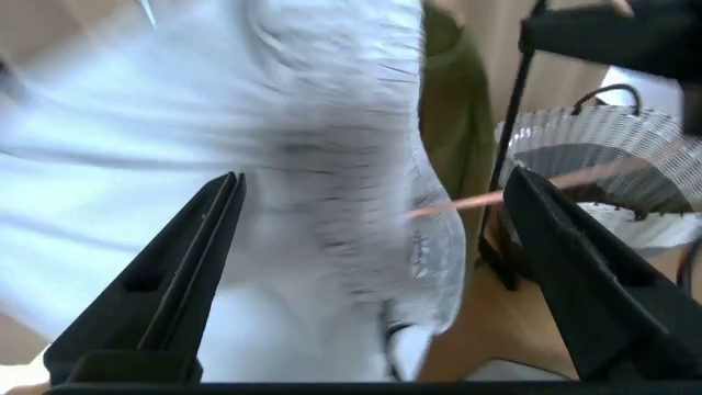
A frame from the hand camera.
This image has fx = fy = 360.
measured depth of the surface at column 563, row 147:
93.5 cm
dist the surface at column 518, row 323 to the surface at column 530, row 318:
3.9 cm
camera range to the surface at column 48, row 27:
52.9 cm
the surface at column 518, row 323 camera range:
104.8 cm
